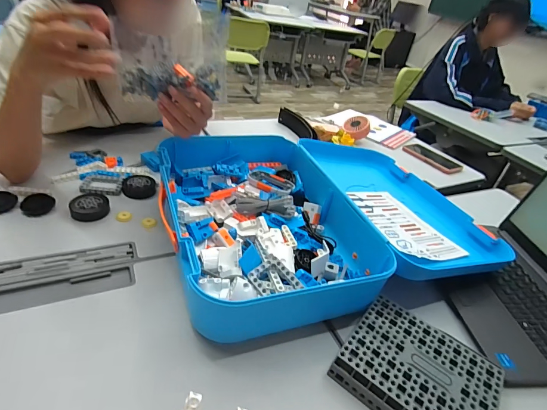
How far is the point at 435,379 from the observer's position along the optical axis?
0.385 m

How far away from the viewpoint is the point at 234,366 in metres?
0.400

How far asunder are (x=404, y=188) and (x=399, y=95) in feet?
4.008

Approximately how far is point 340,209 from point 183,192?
283 mm

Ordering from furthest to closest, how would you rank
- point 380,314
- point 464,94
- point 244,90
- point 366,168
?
point 244,90
point 464,94
point 366,168
point 380,314

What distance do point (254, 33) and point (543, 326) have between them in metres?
2.402

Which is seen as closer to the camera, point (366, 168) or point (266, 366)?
point (266, 366)

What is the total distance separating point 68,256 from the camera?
0.480 m

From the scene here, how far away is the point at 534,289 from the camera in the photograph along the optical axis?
561 millimetres

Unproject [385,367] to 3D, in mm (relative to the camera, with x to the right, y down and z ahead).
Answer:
(130, 189, 388)

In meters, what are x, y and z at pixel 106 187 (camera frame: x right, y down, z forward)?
(-0.305, -0.032, 0.611)

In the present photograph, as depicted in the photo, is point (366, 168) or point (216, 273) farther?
point (366, 168)

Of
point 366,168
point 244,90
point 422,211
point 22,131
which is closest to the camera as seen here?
point 22,131

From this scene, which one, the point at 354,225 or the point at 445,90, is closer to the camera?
the point at 354,225

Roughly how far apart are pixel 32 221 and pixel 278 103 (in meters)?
2.420

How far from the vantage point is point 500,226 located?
0.694 m

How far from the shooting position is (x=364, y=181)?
28.87 inches

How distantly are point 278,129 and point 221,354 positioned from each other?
72.9cm

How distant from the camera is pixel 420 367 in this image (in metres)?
0.394

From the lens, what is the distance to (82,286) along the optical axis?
17.48 inches

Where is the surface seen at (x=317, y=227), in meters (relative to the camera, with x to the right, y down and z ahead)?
(0.079, 0.040, 0.597)

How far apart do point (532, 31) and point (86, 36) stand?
1.696 m

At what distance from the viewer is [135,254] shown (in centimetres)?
50.2
